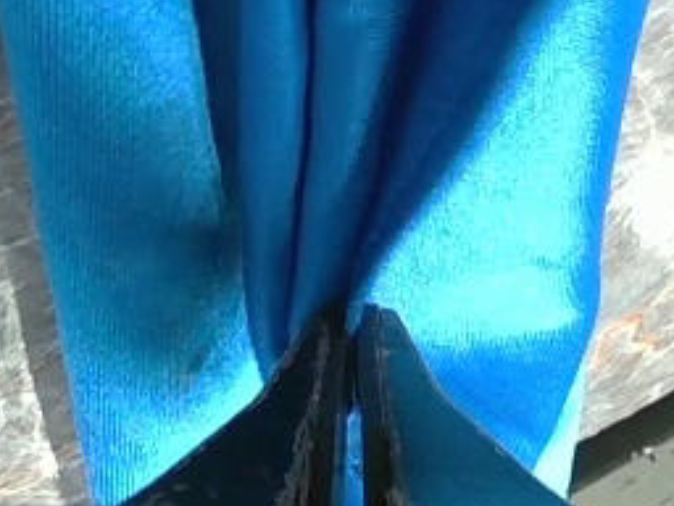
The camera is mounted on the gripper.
What depth would a depth sensor at the camera report for pixel [9, 446]? Roughly is fine. Don't use digits.
fifteen centimetres
Tell me how far into the scene pixel [325, 169] sits, measured from the camera. Roughly is fine. Don't use digits.
thirteen centimetres
Now find how far pixel [519, 380] is from pixel [325, 169]. Roughly is fine. Don't use digits.
six centimetres
Compute the depth of pixel [446, 212] in camera coordinates. Roughly is fine. Don't use digits.
fourteen centimetres
Can you tell how far pixel [519, 380] is from the camera? Roughly is fine. Don't use digits.
seventeen centimetres
Which has the larger distance to the camera, pixel [504, 325] or pixel [314, 328]?
pixel [504, 325]
